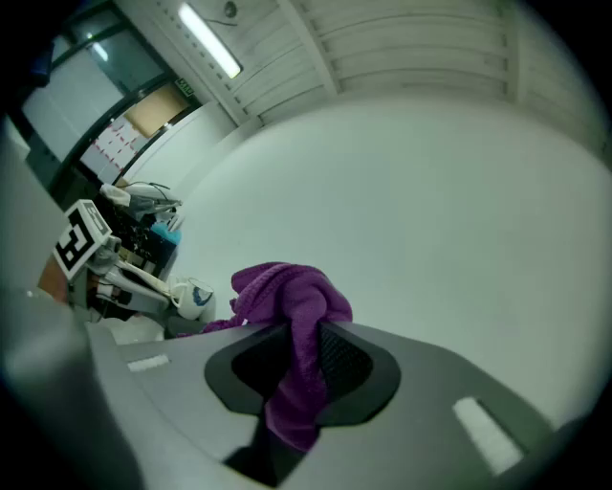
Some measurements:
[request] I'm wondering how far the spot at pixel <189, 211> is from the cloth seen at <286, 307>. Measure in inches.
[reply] 52 inches.
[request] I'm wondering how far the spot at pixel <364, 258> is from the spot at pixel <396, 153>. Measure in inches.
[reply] 13 inches.
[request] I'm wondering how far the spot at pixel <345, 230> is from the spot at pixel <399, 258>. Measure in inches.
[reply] 4 inches.
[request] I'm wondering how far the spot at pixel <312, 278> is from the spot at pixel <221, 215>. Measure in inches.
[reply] 26 inches.
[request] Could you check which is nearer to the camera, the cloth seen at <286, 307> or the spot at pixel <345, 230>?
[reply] The cloth seen at <286, 307>.
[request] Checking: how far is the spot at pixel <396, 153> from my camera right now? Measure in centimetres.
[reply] 32 centimetres.
